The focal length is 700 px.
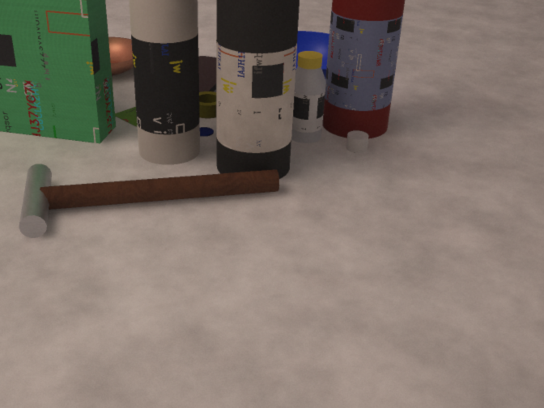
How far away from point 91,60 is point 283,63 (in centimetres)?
24.1

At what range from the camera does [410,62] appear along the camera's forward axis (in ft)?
3.85

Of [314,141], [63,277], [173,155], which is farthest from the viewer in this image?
[314,141]

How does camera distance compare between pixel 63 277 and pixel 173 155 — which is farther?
pixel 173 155

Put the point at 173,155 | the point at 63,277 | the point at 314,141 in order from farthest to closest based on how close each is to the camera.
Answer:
the point at 314,141
the point at 173,155
the point at 63,277

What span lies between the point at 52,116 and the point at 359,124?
391mm

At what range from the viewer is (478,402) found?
530 mm

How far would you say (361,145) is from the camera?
87.4 centimetres

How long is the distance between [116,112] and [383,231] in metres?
0.43

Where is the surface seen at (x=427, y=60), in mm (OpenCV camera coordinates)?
(262, -242, 1186)

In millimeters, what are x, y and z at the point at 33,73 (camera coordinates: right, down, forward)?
(-292, -160, 842)

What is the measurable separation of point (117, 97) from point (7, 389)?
0.57 metres

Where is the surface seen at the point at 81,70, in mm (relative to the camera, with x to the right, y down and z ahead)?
(-228, -161, 827)

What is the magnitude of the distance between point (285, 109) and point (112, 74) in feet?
1.32

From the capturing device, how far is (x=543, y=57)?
3.988ft

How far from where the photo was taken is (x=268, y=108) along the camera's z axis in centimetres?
75.7

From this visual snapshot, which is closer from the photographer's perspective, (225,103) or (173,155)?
(225,103)

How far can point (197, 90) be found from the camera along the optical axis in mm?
815

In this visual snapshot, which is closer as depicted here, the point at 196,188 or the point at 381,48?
the point at 196,188

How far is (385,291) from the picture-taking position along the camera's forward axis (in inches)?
25.22

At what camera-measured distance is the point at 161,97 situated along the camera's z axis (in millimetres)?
789

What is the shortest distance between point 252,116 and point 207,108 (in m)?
0.20

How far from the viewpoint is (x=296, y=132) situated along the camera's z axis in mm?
894
